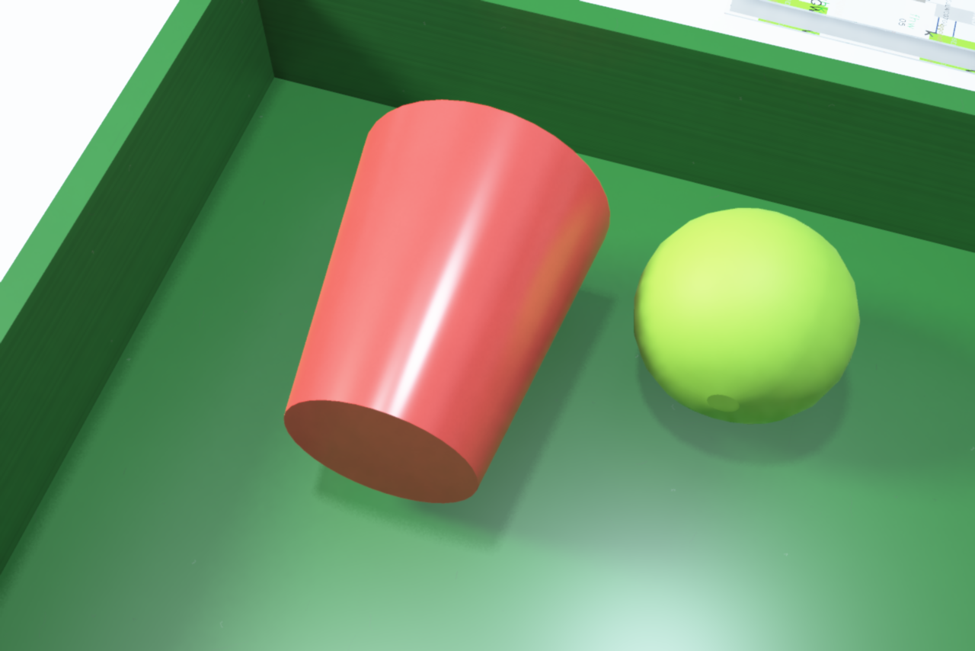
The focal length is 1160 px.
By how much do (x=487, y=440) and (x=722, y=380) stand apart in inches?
3.12

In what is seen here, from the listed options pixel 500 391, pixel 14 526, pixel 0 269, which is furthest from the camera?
pixel 0 269

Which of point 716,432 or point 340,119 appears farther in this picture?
point 340,119

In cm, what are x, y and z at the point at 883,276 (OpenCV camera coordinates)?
(15.3, -1.9, 45.0)

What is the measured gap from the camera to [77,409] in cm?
40.9

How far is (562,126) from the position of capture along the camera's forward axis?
0.469 m

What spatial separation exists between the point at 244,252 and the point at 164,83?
0.250 ft

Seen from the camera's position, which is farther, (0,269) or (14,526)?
(0,269)

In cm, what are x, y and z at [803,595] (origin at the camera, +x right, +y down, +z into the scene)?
(10.5, 9.0, 38.5)

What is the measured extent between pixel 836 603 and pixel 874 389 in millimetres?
84

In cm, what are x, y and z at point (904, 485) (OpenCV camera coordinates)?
(14.6, 5.6, 40.5)

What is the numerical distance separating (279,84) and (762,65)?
20.7 centimetres

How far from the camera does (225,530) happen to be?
396 millimetres

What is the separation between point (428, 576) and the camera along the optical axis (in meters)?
0.388

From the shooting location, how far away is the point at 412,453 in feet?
1.154

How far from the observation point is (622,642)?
377mm

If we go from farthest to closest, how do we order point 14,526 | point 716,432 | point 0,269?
1. point 0,269
2. point 716,432
3. point 14,526

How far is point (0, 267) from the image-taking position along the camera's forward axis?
454 mm

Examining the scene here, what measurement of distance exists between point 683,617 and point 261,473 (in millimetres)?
152

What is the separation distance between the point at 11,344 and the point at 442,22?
0.196m

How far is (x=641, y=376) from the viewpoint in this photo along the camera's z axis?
427mm

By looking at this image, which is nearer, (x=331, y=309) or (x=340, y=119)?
(x=331, y=309)

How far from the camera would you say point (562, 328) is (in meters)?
0.437
